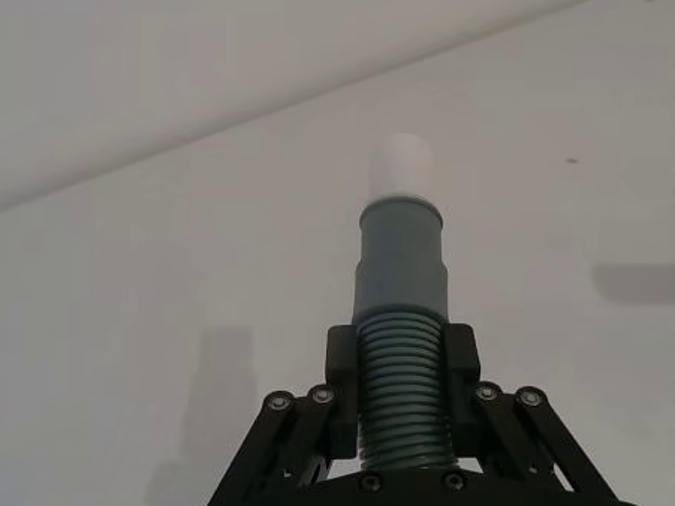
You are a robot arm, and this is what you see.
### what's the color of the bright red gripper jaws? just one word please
black

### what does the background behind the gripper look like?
it's a plain, pale surface with a few faint shadows and a diagonal edge across the top.

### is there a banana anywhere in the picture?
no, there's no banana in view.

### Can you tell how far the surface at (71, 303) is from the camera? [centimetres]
33.8 cm

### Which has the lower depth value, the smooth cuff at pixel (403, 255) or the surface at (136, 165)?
the smooth cuff at pixel (403, 255)

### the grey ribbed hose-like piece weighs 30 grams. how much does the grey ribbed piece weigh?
30 grams

